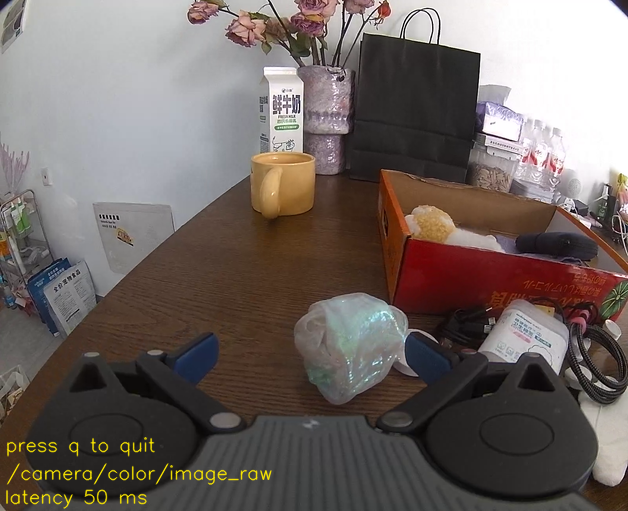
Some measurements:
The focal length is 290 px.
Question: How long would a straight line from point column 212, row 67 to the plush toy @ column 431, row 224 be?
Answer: About 27.9in.

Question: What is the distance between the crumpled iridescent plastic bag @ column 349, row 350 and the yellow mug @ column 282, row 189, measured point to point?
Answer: About 11.4in.

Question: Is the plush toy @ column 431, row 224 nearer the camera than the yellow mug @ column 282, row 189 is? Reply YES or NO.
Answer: YES.

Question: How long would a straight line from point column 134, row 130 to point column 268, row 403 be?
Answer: About 37.0in.

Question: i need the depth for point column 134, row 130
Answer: About 29.2in.

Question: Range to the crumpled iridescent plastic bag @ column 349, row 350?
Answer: About 5.5in.

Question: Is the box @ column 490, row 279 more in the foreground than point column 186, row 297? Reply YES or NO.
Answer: YES.

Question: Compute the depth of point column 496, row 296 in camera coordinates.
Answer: About 8.6in.

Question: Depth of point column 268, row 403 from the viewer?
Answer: About 6.6in.

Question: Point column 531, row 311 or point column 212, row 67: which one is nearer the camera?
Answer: Point column 531, row 311.

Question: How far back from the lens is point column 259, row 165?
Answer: About 15.0in.

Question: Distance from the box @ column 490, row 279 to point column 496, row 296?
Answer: About 0.9in.

